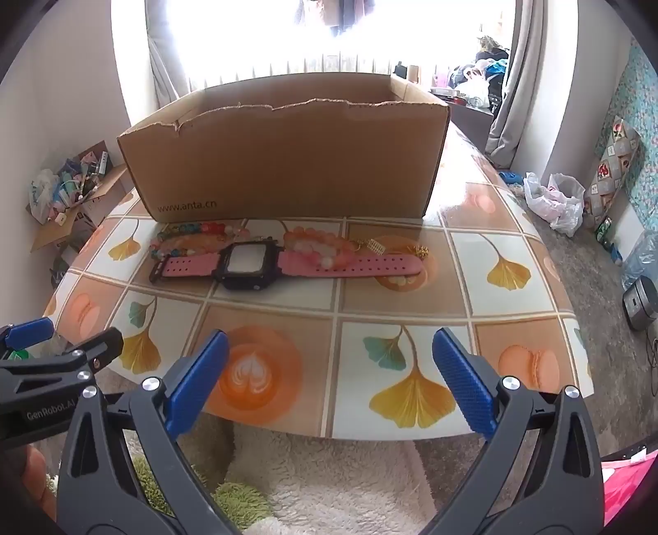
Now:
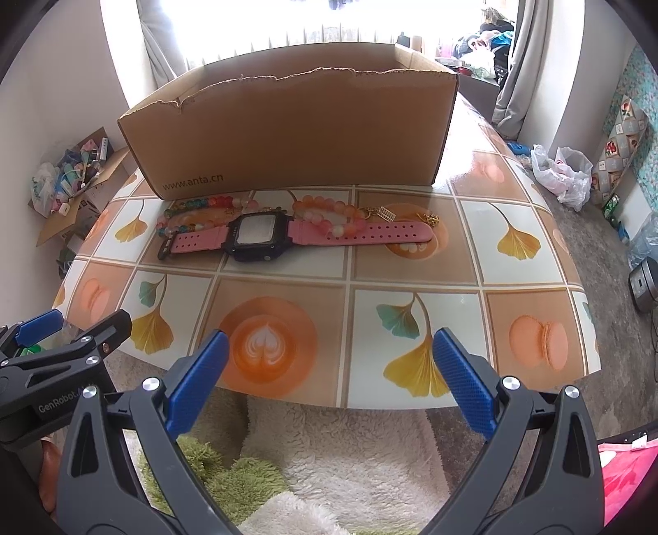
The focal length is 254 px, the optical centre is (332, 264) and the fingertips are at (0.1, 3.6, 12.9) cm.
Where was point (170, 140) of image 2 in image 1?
[167, 163]
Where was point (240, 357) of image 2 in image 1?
[226, 384]
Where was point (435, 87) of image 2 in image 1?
[427, 119]
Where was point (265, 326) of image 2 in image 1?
[252, 355]
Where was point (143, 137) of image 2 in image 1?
[141, 158]
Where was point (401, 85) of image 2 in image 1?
[394, 117]
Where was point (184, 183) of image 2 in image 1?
[179, 207]
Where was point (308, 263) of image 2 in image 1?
[296, 294]
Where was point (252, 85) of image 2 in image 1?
[248, 113]
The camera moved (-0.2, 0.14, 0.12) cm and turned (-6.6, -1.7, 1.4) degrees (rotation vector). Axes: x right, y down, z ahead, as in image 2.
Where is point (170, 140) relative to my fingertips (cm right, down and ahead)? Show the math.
Same point in image 1: (167, 163)
Lens distortion: too large to triangulate
Estimated depth ≈ 15.1 cm
Right of the camera ≈ -12.6 cm
Down from the camera ≈ -9.7 cm
From the fingertips = (right, down, depth) − fingertips = (-12.6, -9.7, 15.1) − (0.1, 3.6, 12.9) = (-12.7, -13.3, 2.2) cm
If I closed now, would that point be between the fingertips? no
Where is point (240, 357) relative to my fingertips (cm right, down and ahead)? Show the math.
Same point in image 1: (226, 384)
Lens distortion: too large to triangulate
Estimated depth ≈ 12.1 cm
Right of the camera ≈ -4.8 cm
Down from the camera ≈ 4.9 cm
From the fingertips = (right, down, depth) − fingertips = (-4.8, 4.9, 12.1) − (0.1, 3.6, 12.9) = (-4.9, 1.3, -0.8) cm
If I closed now, would that point be between the fingertips? maybe
